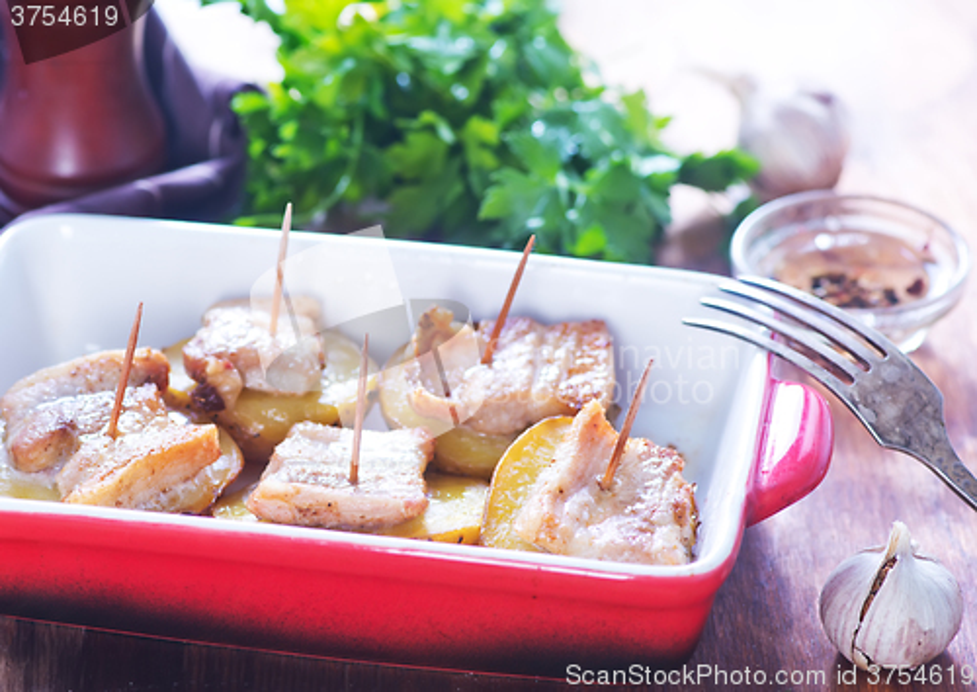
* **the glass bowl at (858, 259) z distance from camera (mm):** 653
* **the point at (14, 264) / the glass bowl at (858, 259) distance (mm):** 348
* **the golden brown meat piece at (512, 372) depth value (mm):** 525
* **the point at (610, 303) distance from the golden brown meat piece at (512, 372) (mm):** 46
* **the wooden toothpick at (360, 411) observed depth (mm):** 483
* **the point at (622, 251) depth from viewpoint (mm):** 609
